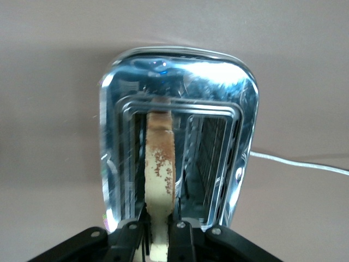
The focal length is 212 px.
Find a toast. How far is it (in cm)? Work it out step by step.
Position in the image: (159, 180)
Edges: (144, 186), (174, 186)
Size in pixels = 174 - 144 = 30 px
Real size ≈ 1.9 cm
Depth = focal length × real size / size in pixels = 212 × 1.9 / 30 = 13.4 cm
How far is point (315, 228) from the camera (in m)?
0.51
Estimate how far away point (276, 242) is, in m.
0.52
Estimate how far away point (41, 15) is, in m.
0.32
